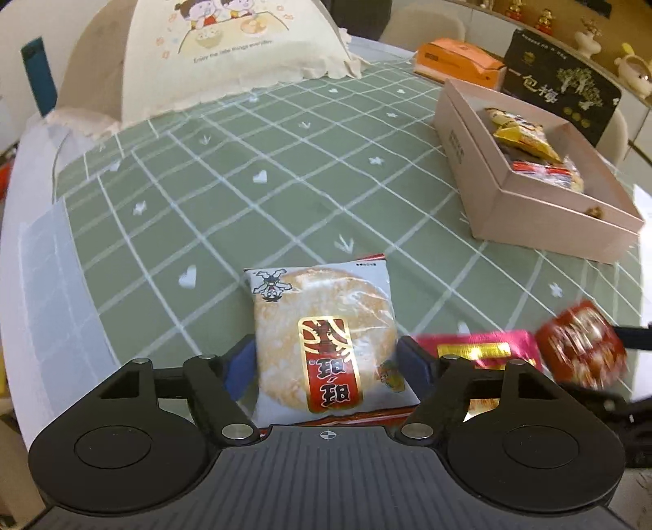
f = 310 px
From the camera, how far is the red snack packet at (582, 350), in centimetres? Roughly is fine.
15

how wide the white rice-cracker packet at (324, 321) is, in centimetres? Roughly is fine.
7

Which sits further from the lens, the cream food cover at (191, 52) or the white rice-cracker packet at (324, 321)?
cream food cover

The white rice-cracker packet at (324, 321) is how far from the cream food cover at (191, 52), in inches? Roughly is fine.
16

